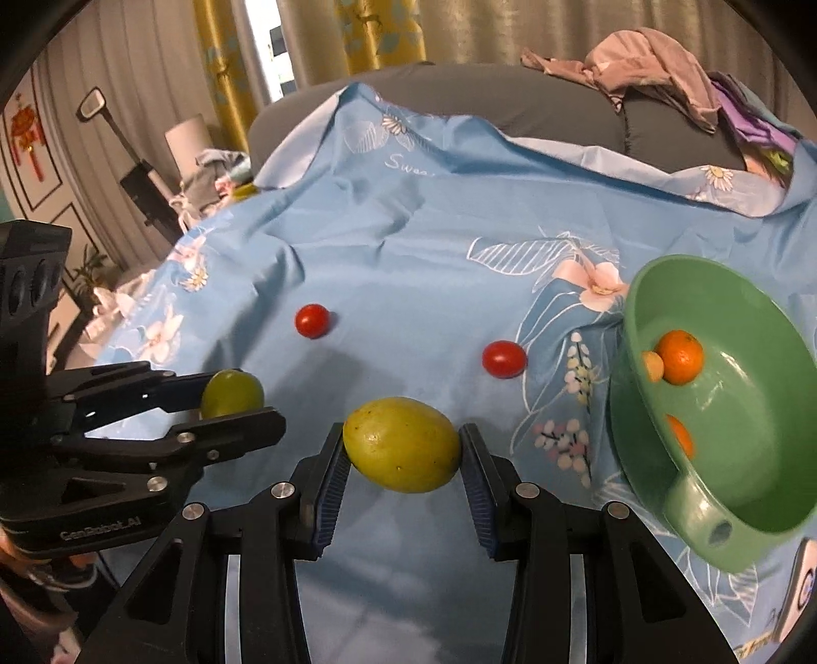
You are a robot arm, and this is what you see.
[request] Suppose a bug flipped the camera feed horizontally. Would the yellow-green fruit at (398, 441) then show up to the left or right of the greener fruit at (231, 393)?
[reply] left
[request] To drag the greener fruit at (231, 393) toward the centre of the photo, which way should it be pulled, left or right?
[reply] right
